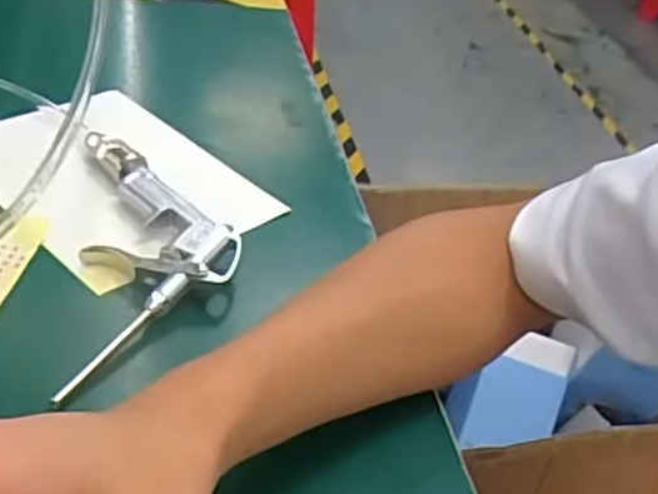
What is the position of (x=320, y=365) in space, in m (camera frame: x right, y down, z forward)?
(-0.004, 0.048, 0.318)

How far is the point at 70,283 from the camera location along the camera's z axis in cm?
42.5

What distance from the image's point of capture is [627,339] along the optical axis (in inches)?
14.94

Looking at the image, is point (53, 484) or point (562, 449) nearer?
point (53, 484)

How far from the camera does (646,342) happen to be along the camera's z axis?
0.376 m

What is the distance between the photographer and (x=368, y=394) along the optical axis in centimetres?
35.9

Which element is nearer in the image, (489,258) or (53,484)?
(53,484)

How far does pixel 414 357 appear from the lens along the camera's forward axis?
36.9 centimetres

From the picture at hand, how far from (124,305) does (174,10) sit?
1.409ft

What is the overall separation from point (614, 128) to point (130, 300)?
2.602m

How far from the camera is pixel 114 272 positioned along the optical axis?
43.9 cm

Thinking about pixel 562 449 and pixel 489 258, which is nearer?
pixel 489 258

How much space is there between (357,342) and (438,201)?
72.0 centimetres

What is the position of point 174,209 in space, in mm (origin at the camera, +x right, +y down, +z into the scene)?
(-90, -21, 465)

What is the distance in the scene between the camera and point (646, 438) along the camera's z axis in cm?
75.8

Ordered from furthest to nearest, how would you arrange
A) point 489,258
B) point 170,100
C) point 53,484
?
1. point 170,100
2. point 489,258
3. point 53,484

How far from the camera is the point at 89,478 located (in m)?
0.203

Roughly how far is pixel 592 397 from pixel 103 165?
0.717 meters

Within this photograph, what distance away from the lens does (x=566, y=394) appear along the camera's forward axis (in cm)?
99.9

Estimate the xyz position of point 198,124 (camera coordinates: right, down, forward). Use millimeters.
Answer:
(-116, -107, 714)

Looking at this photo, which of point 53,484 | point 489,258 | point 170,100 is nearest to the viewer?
point 53,484

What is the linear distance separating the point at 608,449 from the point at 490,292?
424 mm

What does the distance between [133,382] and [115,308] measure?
5.7 centimetres
